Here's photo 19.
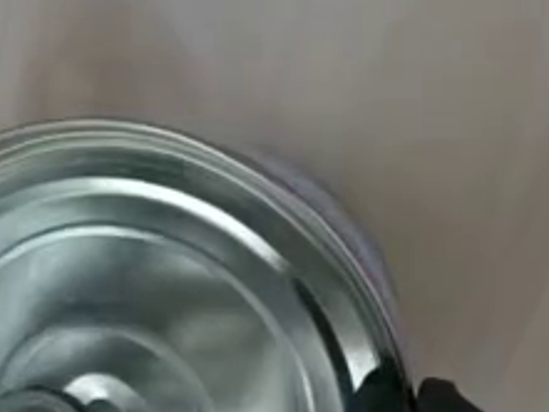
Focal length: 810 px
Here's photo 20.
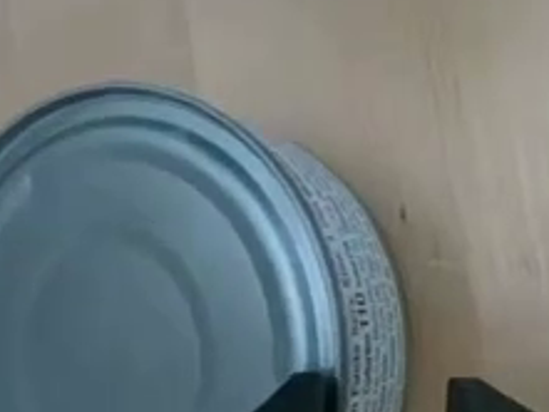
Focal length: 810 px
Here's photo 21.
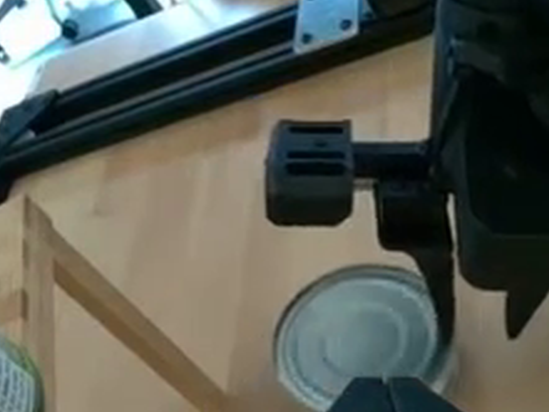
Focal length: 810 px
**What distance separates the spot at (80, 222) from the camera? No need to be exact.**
I'd estimate 24 inches.

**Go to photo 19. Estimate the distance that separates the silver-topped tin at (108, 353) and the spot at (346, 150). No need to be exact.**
About 2 inches apart.

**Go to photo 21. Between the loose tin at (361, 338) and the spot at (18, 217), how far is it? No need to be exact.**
I'd say 6 inches.

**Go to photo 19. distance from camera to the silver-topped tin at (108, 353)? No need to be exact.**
Approximately 4 inches.

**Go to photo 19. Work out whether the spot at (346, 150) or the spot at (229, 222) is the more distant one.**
The spot at (346, 150) lies farther out.

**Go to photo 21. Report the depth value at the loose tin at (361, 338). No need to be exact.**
That's 15 inches.

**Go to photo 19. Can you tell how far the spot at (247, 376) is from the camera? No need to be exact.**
About 4 inches from the camera.

